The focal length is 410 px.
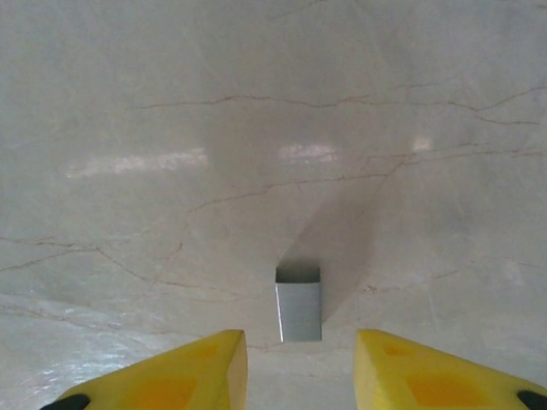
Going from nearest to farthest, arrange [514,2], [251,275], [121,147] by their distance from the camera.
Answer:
[514,2] < [121,147] < [251,275]

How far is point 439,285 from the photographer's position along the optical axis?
0.115m

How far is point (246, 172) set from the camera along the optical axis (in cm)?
9.6

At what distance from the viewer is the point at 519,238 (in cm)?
10.3

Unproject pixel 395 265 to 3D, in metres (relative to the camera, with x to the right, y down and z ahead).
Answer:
(0.034, 0.017, 0.111)

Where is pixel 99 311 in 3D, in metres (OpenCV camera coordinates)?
(-0.055, 0.034, 0.131)

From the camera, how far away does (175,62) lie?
8.2 cm

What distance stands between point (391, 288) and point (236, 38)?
0.080 m

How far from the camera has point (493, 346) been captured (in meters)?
0.130

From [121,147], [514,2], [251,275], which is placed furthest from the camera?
[251,275]

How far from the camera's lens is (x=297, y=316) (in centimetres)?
12.1

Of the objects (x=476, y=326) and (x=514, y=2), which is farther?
(x=476, y=326)

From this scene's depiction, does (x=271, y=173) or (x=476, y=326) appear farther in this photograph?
(x=476, y=326)

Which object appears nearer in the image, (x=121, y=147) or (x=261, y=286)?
(x=121, y=147)

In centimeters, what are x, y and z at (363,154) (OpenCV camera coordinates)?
(2.0, -1.1, 9.1)

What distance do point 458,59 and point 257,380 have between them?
125mm

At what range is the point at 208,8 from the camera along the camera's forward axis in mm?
75

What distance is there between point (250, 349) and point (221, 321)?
0.055 ft

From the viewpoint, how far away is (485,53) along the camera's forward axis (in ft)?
0.250

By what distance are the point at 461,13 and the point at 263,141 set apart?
0.046 m

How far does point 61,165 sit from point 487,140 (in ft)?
0.323

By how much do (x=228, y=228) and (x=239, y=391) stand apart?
0.040 metres

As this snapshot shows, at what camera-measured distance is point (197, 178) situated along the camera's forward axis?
98 mm
